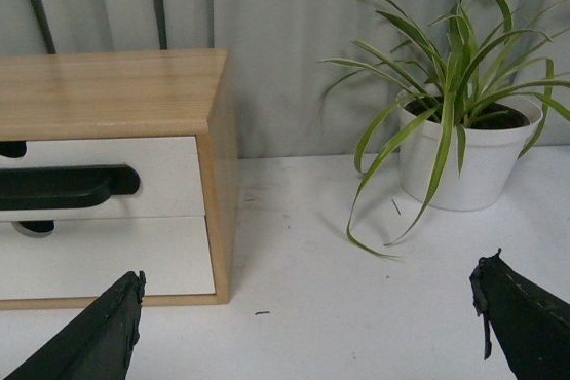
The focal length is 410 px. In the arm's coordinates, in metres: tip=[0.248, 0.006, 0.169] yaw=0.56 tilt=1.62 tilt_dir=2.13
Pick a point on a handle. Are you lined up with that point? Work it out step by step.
Handle: pixel (32, 187)
Going straight down, the gripper lands: below the image
Error right in the image: about -0.193 m
Error up in the image: about 0.210 m
Image right, in the arm's axes = (cos(yaw), sin(yaw)) = (cos(0.56), sin(0.56)) = (0.847, 0.531)
Image up, in the arm's axes = (-sin(yaw), cos(yaw)) = (-0.531, 0.847)
Move = error right * image right + error up * image up = -0.193 * (0.847, 0.531) + 0.210 * (-0.531, 0.847) = (-0.275, 0.075) m
New position = tip + move = (0.248, 0.006) + (-0.275, 0.075) = (-0.027, 0.081) m
Distance to move = sqrt((-0.275)^2 + 0.075^2) = 0.285 m
Lined up (within 0.02 m)? 0.285 >= 0.02, so no
